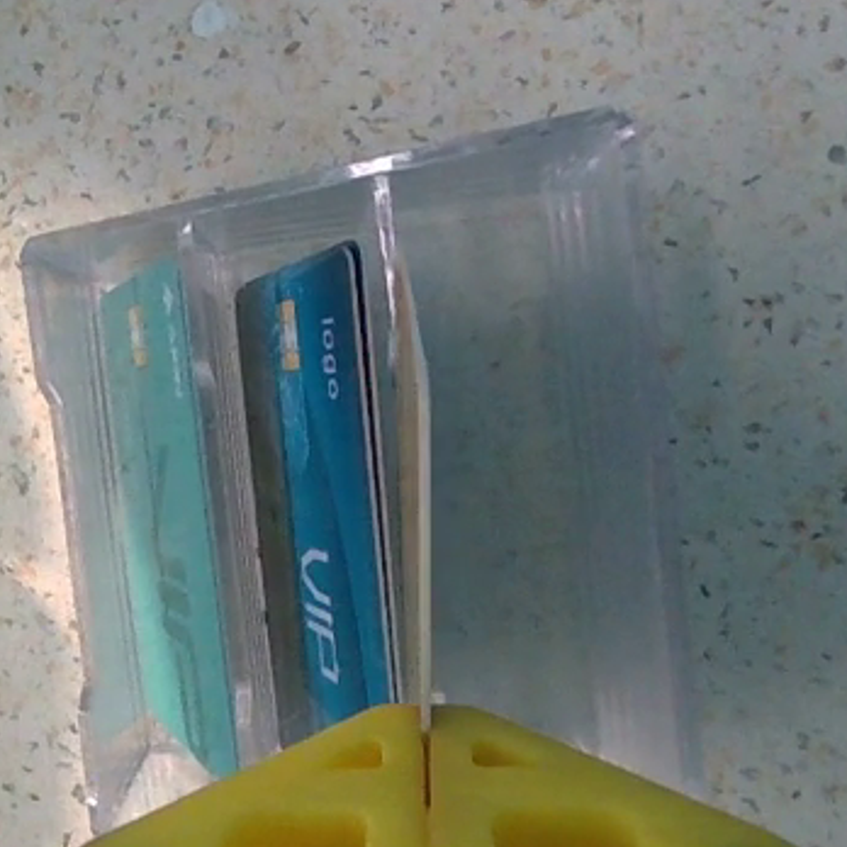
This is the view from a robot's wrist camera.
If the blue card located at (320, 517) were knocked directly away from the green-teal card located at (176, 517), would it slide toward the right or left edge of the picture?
right

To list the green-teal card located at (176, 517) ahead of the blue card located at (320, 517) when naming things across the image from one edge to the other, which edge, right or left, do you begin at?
left

